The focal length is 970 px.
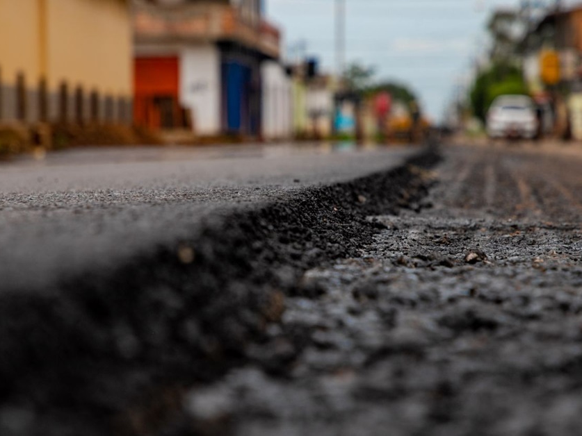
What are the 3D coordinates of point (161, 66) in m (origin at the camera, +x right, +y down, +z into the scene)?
(-4.99, -5.86, 37.38)

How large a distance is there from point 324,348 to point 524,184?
24.6 feet

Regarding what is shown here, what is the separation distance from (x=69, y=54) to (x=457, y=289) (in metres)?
21.3

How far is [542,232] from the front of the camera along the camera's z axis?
15.9ft

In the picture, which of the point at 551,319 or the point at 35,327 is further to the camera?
the point at 551,319

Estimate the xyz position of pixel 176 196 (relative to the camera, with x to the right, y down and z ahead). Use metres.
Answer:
(-0.51, -0.09, 4.27)

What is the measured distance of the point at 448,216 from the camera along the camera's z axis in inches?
231

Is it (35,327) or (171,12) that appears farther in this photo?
(171,12)

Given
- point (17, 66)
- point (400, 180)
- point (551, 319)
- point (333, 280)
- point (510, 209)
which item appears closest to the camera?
point (551, 319)

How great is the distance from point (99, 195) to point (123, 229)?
1.85 m

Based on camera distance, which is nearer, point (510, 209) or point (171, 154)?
point (510, 209)

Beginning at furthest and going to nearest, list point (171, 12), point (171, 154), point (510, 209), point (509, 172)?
point (171, 12) > point (171, 154) > point (509, 172) > point (510, 209)

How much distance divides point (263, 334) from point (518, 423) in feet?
2.54

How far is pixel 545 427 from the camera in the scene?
1727 millimetres

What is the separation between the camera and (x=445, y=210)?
6.42 metres

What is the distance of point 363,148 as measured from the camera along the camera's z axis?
20.2m

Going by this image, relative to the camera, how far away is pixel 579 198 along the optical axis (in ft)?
25.1

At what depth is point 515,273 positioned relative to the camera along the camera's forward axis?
324 centimetres

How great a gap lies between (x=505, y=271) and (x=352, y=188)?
254 centimetres

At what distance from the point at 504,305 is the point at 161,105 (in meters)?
30.2

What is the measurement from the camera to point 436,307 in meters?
2.66

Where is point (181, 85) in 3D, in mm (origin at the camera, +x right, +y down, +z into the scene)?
(-4216, -5143, 37414)

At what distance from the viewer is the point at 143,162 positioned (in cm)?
1168
